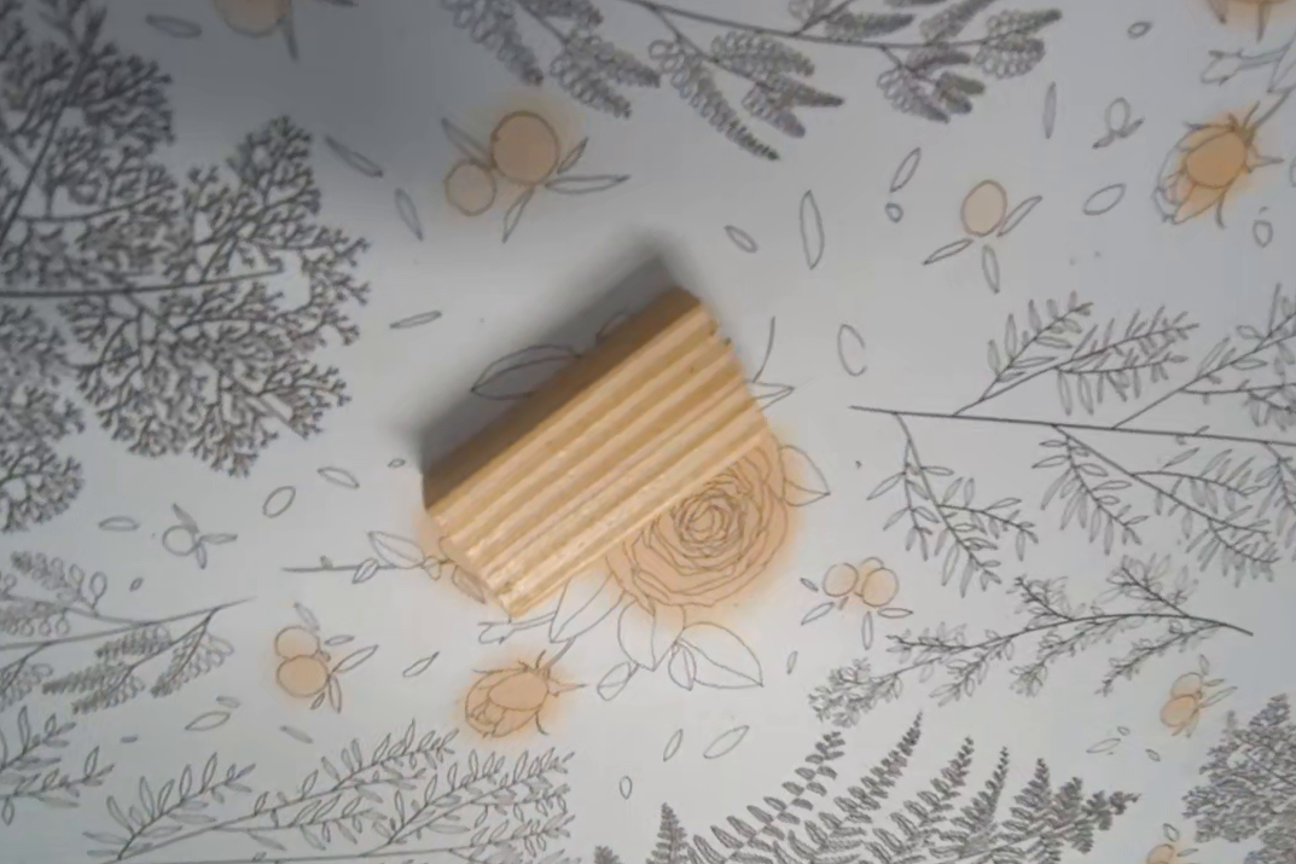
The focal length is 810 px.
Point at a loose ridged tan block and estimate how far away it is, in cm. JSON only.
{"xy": [602, 464], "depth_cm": 14.8}
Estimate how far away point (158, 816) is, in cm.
18.0
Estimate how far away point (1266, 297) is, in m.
0.173
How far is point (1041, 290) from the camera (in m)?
0.164
